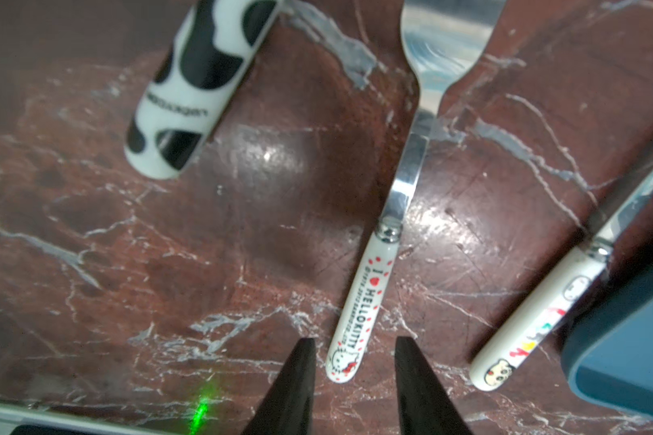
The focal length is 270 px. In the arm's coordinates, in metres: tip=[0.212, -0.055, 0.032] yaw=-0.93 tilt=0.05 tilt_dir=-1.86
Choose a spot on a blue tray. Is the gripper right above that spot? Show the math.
Blue tray: pixel (651, 354)
Going straight down, the gripper lands at: (353, 315)
Offset right in the picture ≈ 0.140 m
Offset up in the picture ≈ -0.032 m
Picture right, in the arm's axes = (cos(yaw), sin(yaw)) = (cos(-0.93), sin(-0.93)) = (0.598, -0.802)
Picture up, in the arm's axes = (-sin(yaw), cos(yaw)) = (0.802, 0.598)
Move = offset right · picture right + offset up · picture up = 0.140 · (0.598, -0.802) + (-0.032) · (0.802, 0.598) = (0.058, -0.131) m
Goal = tip + move = (0.212, -0.055) + (0.058, -0.131) = (0.270, -0.186) m
Distance to move = √(0.058² + (-0.131)²) = 0.143 m
Lined up (within 0.02 m)? 0.143 ≥ 0.02, so no
